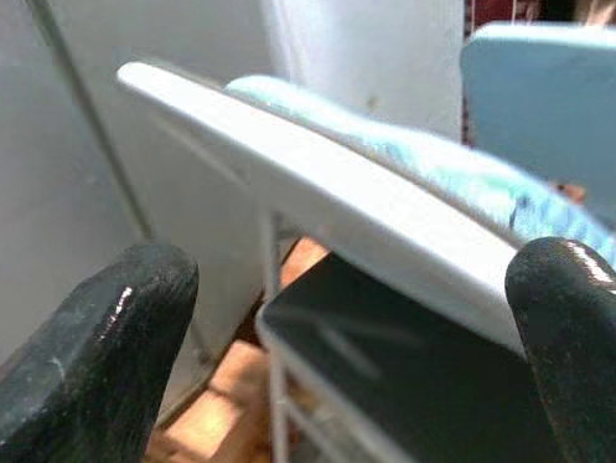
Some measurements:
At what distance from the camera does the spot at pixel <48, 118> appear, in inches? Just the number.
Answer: 18.9
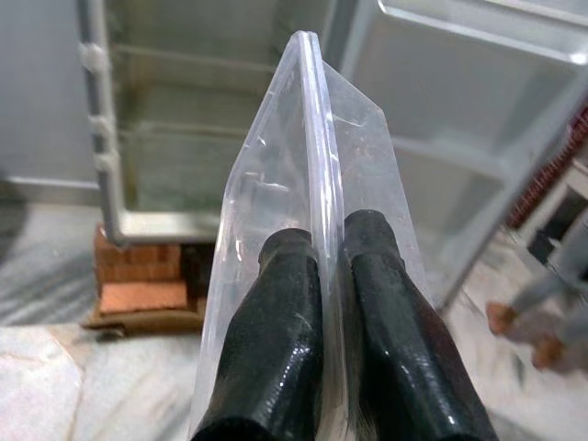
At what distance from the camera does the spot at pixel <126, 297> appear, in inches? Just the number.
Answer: 35.7
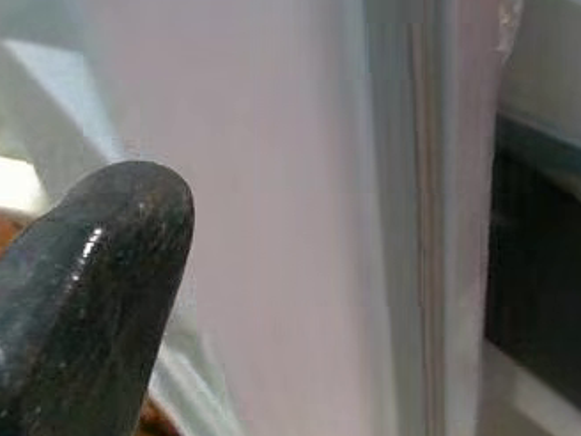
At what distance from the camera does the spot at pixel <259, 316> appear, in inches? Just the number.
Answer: 11.1
